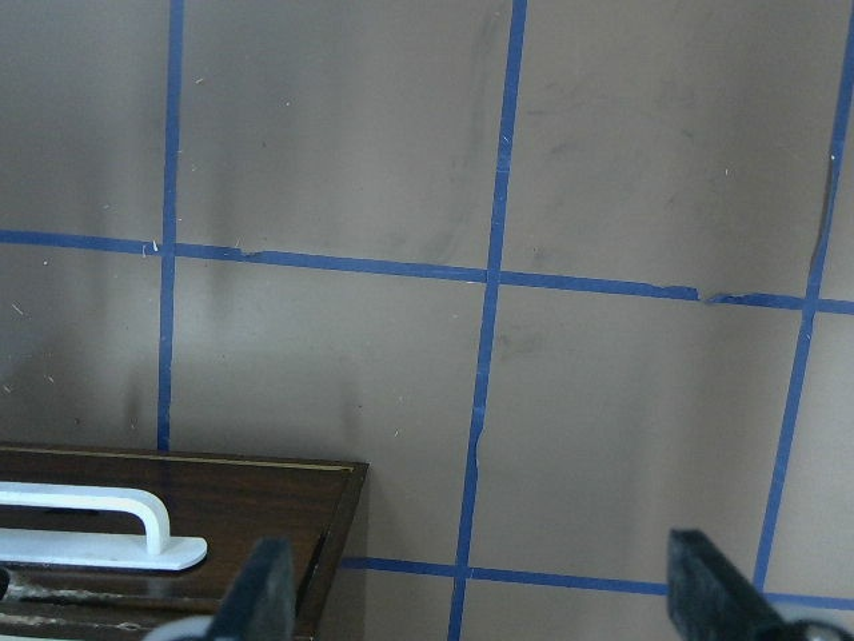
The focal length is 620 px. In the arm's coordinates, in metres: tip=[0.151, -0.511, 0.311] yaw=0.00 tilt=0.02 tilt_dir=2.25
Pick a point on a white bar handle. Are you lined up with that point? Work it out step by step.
White bar handle: pixel (140, 504)
Where the gripper would land: (455, 362)
Gap right in the picture ~ -0.181 m
Gap up in the picture ~ -0.056 m
Picture right, in the arm's axes = (cos(yaw), sin(yaw)) = (cos(0.00), sin(0.00)) = (1.000, 0.000)
Picture up, in the arm's axes = (-sin(yaw), cos(yaw)) = (0.000, 1.000)
Move = gap right * picture right + gap up * picture up = -0.181 * (1.000, 0.000) + (-0.056) * (0.000, 1.000) = (-0.181, -0.056) m
Goal = tip + move = (0.151, -0.511) + (-0.181, -0.056) = (-0.030, -0.567) m
Length of the move = sqrt((-0.181)**2 + (-0.056)**2) = 0.189 m
Lined up (within 0.02 m)? 0.189 >= 0.02, so no
